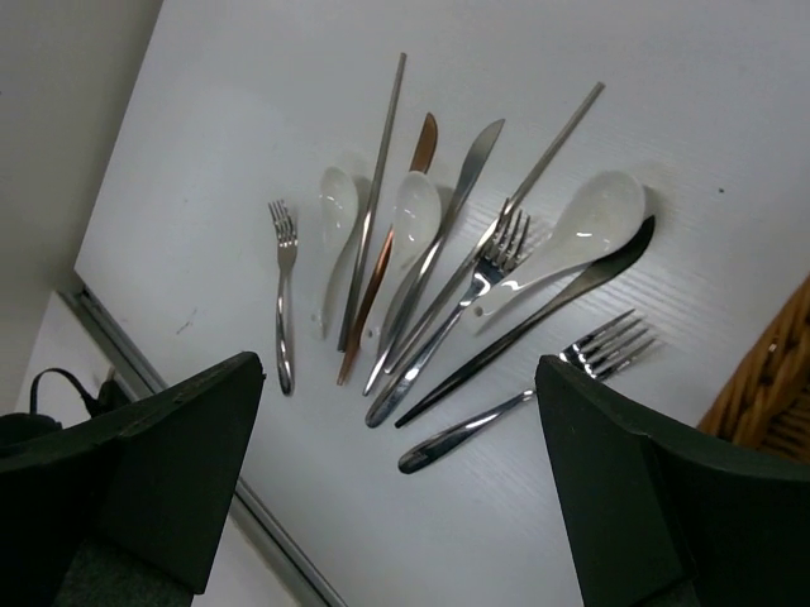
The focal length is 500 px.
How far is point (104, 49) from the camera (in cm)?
58.0
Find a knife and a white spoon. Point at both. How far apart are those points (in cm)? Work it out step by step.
Knife: pixel (603, 271), depth ≈ 28.4 cm
White spoon: pixel (603, 215), depth ≈ 27.4 cm
Offset in the image plane ≈ 3.0 cm
Depth offset = 28.4 - 27.4 = 1.0 cm
Distance = √(offset in the image plane² + depth offset²) = √(3.0² + 1.0²) = 3.2 cm
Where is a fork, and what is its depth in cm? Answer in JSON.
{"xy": [603, 353], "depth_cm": 28.0}
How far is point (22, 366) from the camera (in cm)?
67.7
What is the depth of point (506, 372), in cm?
31.2
